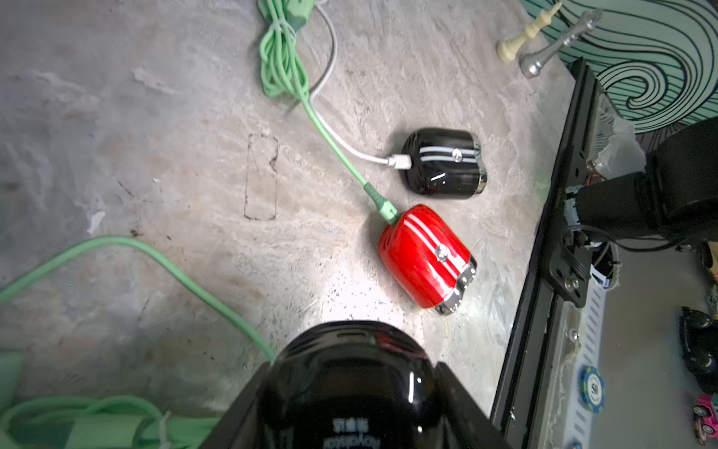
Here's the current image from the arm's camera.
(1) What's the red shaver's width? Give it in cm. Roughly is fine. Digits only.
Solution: 7
